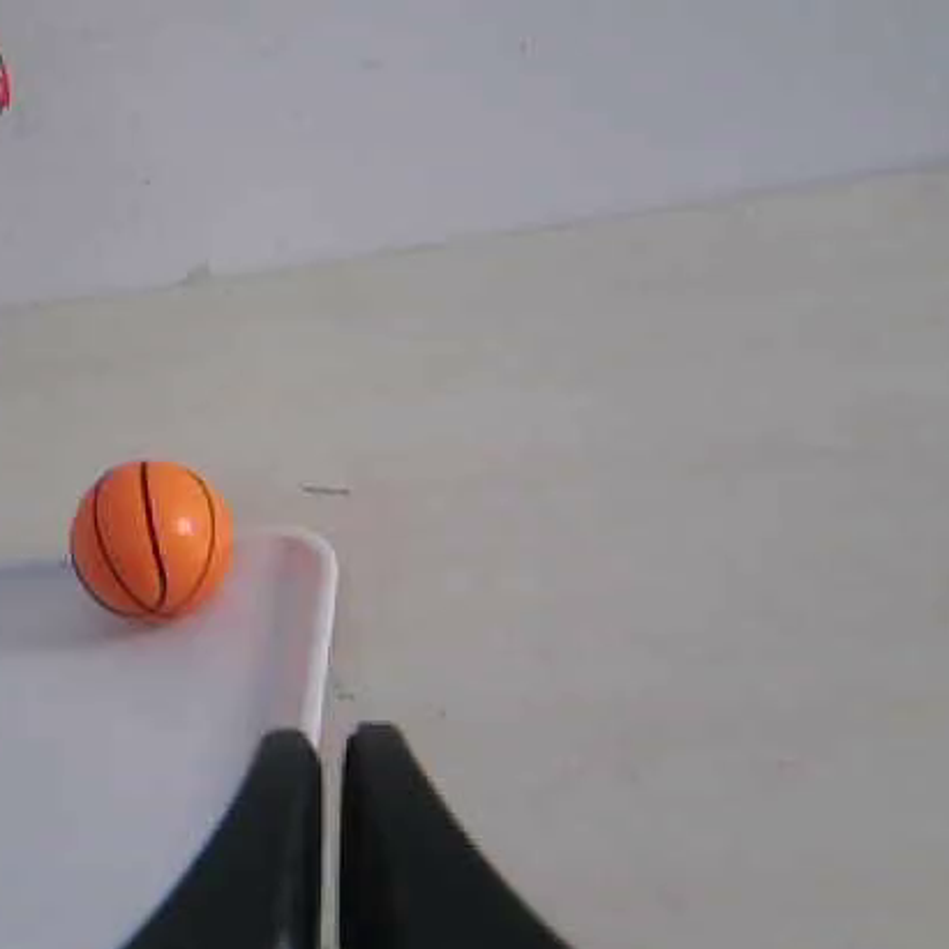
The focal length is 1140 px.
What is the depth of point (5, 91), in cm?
64.1
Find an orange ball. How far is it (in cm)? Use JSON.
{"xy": [151, 539], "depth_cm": 39.6}
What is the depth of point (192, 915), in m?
0.081
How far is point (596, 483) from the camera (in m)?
0.443
